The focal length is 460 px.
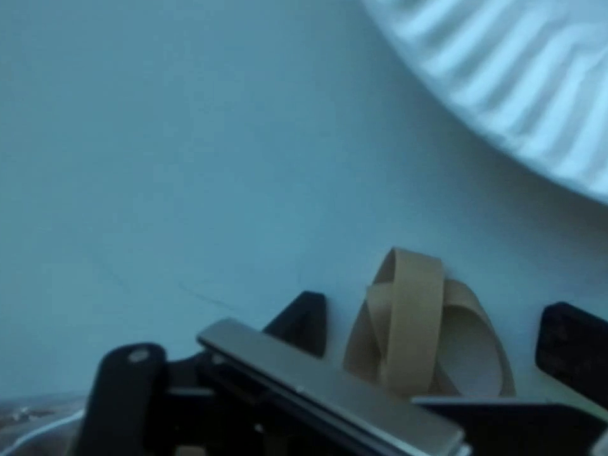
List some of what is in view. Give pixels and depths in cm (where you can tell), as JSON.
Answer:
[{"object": "plate", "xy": [563, 114], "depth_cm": 10.2}, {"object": "loose bands", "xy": [415, 323]}, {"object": "table", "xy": [152, 159], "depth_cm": 13.6}]

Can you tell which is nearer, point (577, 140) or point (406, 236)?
point (577, 140)

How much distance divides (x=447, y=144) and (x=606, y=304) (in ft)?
0.230

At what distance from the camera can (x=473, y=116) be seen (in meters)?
0.098

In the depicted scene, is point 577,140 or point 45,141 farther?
point 45,141

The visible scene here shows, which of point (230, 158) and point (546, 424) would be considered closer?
point (546, 424)

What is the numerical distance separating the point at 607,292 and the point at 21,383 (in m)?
0.203

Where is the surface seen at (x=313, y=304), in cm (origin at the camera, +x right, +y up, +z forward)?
(0.3, -2.2, 13.5)

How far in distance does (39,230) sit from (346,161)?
0.099 meters

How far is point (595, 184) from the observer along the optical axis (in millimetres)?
102

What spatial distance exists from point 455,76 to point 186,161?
77 mm

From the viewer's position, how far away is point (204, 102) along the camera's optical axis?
0.417 feet

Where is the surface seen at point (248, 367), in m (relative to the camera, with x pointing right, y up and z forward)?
(-0.011, -0.029, 0.097)

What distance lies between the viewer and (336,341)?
0.117m

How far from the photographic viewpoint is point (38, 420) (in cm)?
17.8

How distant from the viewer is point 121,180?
0.460ft

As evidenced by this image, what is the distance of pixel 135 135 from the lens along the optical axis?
13.4 cm

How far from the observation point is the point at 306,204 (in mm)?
134
